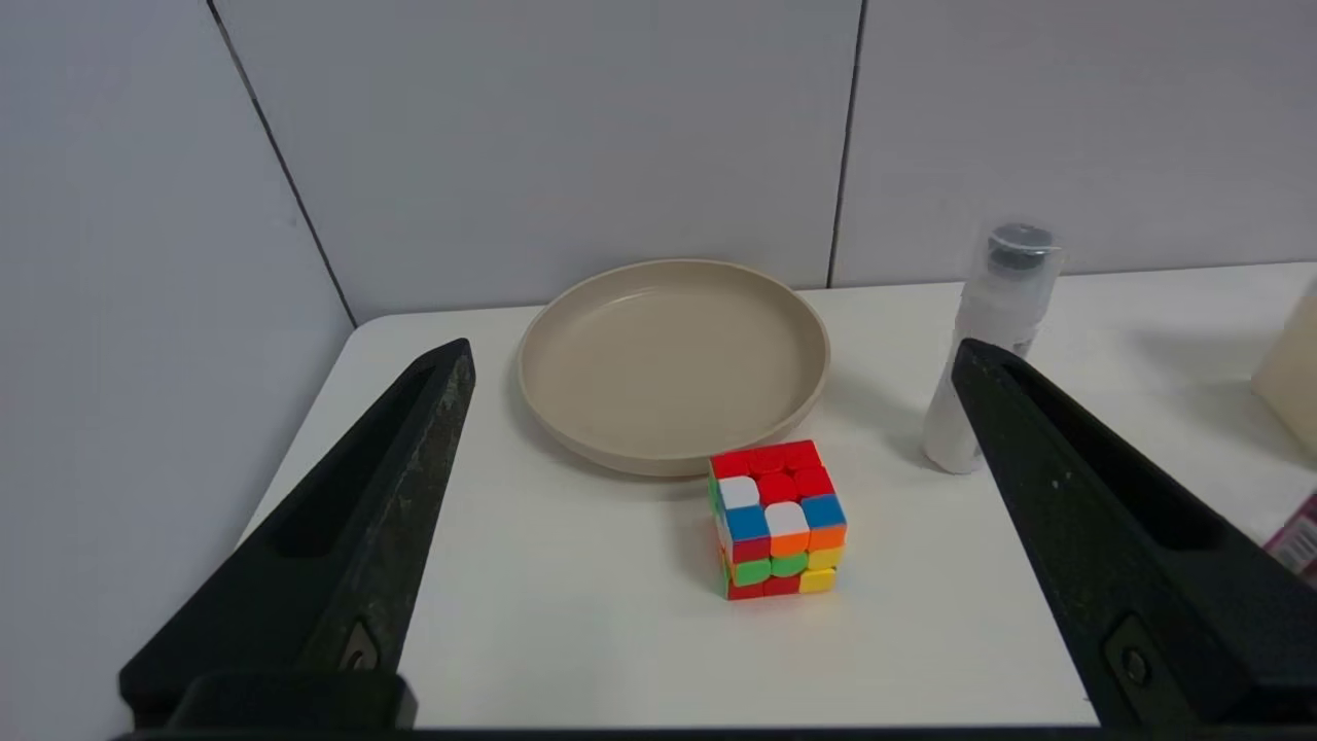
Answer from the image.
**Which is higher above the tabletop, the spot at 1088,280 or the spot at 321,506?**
The spot at 321,506.

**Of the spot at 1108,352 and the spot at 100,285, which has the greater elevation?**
The spot at 100,285.

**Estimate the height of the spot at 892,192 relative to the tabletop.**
3.1 inches.

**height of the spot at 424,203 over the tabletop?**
3.8 inches.

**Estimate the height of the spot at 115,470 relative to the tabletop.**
3.5 inches.

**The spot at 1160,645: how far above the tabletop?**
9.6 inches.

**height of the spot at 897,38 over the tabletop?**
7.5 inches.

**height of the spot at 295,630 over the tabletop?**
10.2 inches.

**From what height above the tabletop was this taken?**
12.6 inches.

